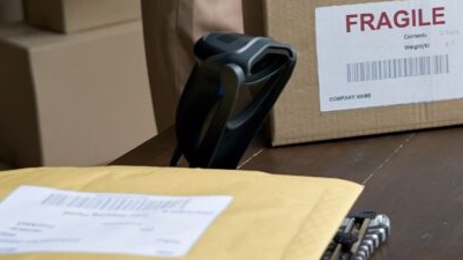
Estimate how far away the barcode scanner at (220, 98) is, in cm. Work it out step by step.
Edges: (249, 35), (212, 168)
Actual size ≈ 11.1 cm
Size in pixels = √((249 - 212)² + (168 - 35)²) = 138 px
Focal length ≈ 1010 px
Distance = focal length · actual size / size in pixels = 1010 · 11.1 / 138 = 81.2 cm
